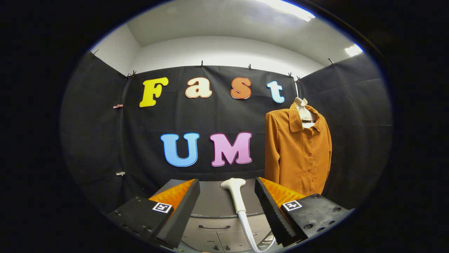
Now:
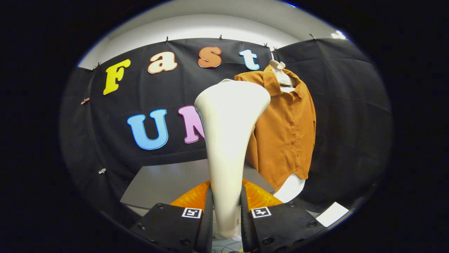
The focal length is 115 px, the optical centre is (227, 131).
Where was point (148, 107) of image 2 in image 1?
[182, 129]
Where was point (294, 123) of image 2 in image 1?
[312, 154]
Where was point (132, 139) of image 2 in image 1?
[162, 154]
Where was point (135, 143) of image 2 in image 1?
[165, 158]
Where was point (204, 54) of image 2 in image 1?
[236, 85]
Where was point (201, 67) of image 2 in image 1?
[233, 98]
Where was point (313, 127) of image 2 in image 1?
[328, 157]
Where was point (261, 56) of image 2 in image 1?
[286, 88]
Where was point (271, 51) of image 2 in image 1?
[295, 81]
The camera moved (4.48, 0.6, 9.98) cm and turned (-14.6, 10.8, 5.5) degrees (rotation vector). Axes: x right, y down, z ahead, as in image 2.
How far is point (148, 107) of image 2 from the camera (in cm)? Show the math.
In image 1: (182, 129)
Lens distortion: too large to triangulate
Depth by eye ≈ 68.0 cm
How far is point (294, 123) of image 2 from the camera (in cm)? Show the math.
In image 1: (312, 154)
Lens distortion: too large to triangulate
Depth by eye ≈ 43.0 cm
